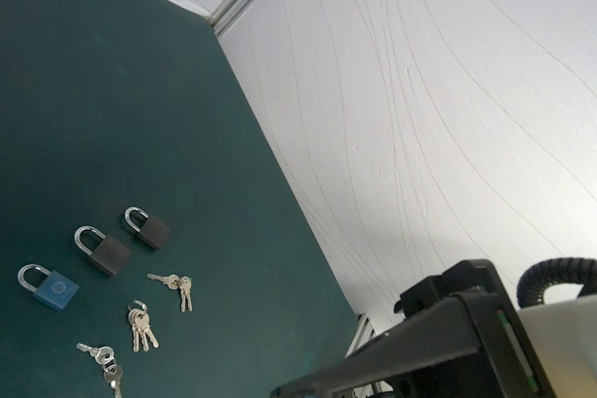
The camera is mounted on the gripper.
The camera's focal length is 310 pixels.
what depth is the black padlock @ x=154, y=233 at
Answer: ~0.363 meters.
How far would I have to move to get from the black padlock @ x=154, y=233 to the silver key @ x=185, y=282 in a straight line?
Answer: ~0.065 meters.
